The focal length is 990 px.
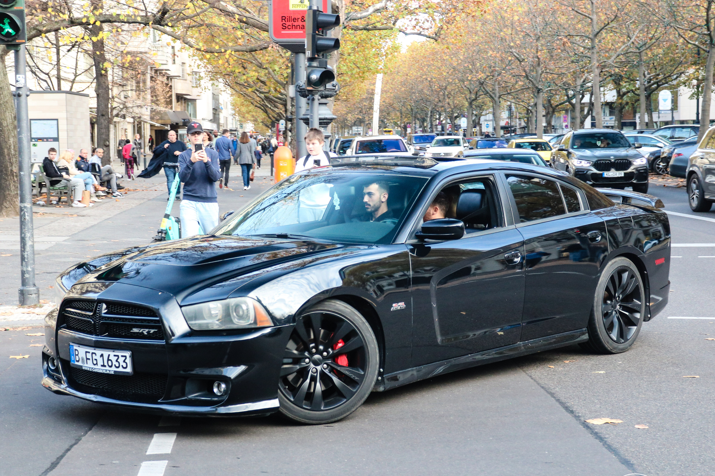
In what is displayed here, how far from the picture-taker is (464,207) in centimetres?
642

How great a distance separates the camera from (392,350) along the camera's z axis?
561 centimetres

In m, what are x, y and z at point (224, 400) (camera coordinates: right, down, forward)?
(-0.67, 0.82, 4.98)

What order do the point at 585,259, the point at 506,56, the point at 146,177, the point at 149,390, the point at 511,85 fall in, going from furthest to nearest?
the point at 511,85 → the point at 506,56 → the point at 146,177 → the point at 585,259 → the point at 149,390

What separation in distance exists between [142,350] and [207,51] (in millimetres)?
15624

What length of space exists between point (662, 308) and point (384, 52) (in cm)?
4670

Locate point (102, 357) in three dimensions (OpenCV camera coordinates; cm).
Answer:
(-133, 62, 515)

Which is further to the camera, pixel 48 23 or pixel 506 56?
pixel 506 56

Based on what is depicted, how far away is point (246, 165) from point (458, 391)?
2722cm

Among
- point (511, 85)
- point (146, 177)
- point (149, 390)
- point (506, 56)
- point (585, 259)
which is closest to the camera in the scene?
point (149, 390)

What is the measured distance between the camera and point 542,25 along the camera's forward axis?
5241 centimetres

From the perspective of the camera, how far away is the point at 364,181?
636 centimetres

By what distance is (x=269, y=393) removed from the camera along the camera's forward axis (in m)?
5.06

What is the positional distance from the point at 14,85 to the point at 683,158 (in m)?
24.8

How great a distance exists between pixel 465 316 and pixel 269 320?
150 centimetres

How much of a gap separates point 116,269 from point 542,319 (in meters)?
2.83

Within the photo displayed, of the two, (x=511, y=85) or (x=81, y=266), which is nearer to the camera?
(x=81, y=266)

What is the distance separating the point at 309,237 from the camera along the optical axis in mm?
6005

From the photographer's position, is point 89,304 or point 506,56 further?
point 506,56

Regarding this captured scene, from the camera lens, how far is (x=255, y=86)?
5815 centimetres

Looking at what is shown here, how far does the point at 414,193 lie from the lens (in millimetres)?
6151

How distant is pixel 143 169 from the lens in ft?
185

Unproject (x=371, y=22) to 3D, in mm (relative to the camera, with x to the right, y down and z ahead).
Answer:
(564, -8440, 38645)
